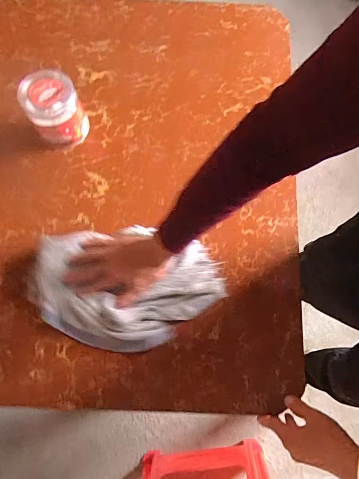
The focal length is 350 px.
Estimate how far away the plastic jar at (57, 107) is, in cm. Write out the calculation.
Endpoints: (36, 71), (69, 146)
Real span ≈ 13.8 cm
Apparent span = √((69 − 36)² + (146 − 71)²) = 82 px
Distance = focal length × real span ÷ apparent span = 350 × 13.8 ÷ 82 = 58.9 cm
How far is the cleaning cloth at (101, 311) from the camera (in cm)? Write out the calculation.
Endpoints: (29, 277), (226, 295)
Real span ≈ 30.4 cm
Apparent span = √((226 − 29)² + (295 − 277)²) = 198 px
Distance = focal length × real span ÷ apparent span = 350 × 30.4 ÷ 198 = 53.7 cm
